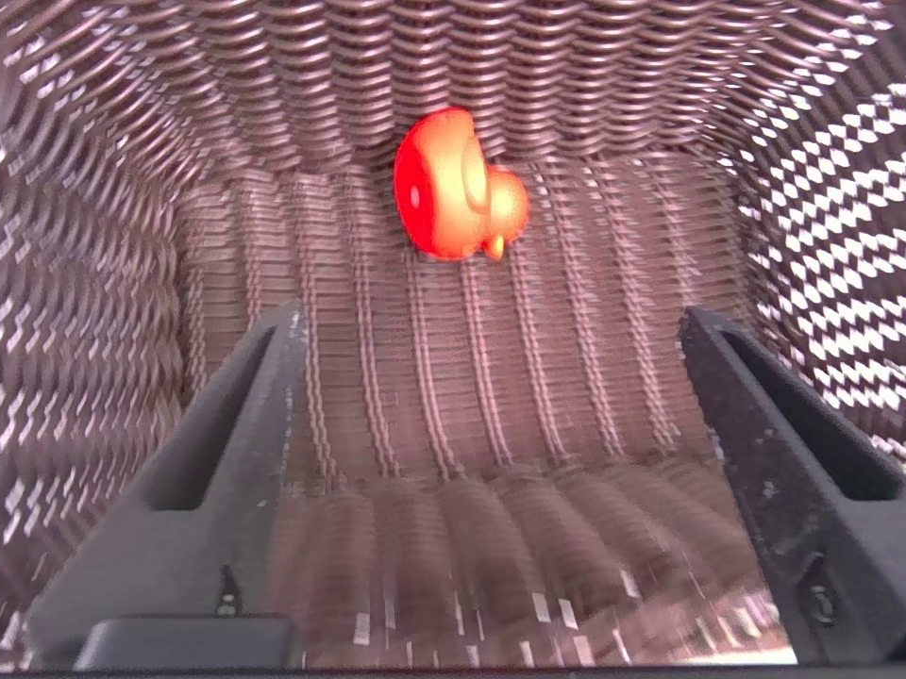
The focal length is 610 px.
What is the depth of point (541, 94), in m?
0.22
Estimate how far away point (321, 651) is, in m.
0.13
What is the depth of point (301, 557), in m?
0.17
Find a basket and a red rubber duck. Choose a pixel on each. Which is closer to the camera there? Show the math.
Basket: at (774, 152), depth ≈ 23.9 cm
Red rubber duck: at (460, 196), depth ≈ 20.8 cm
Depths: 20.8 < 23.9
Closer: red rubber duck
